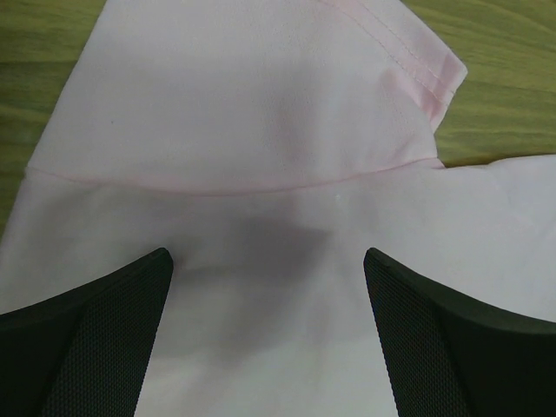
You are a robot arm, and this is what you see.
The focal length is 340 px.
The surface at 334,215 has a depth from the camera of 6.6 in.
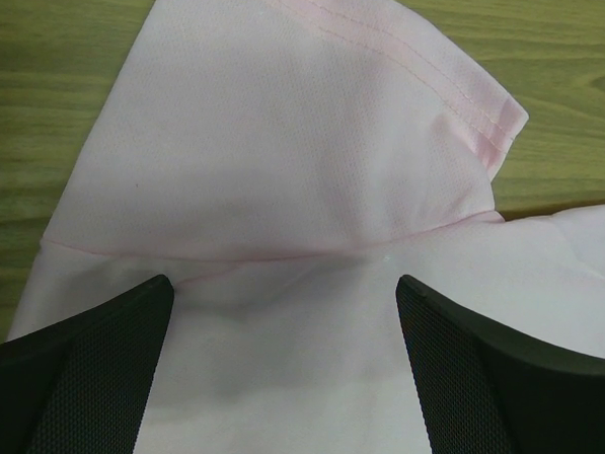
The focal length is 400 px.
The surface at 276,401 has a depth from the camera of 6.8 in.
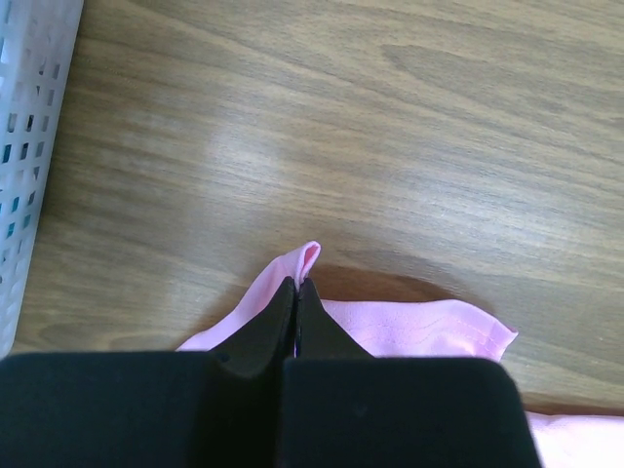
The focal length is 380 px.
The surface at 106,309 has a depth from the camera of 7.5 in.
